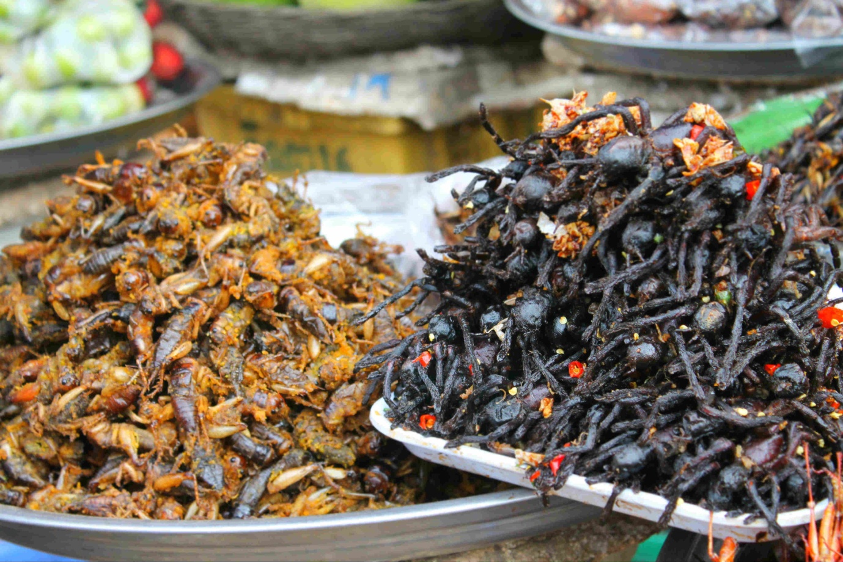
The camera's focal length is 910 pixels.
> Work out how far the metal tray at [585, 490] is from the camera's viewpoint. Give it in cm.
It's 36.0 centimetres away.
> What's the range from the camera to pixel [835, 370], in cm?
That's 37.4 centimetres.
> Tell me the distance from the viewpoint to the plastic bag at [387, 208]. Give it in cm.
57.6 centimetres.
